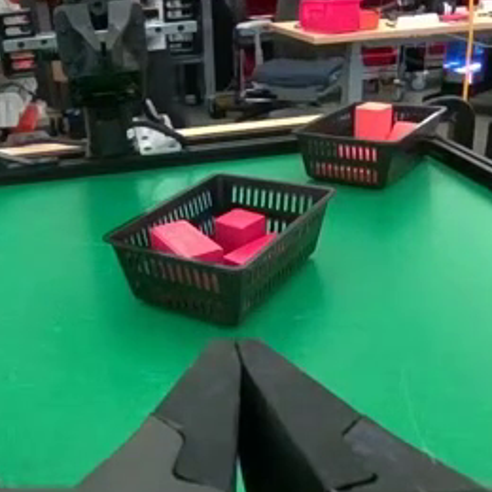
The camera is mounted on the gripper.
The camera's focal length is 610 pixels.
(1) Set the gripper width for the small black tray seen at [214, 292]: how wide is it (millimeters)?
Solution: 171 millimeters.
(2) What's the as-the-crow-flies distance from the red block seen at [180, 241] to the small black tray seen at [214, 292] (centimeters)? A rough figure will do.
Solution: 5 centimeters.
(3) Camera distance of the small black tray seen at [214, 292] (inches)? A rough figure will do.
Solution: 15 inches.
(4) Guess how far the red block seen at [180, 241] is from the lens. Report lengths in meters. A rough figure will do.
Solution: 0.42 meters.
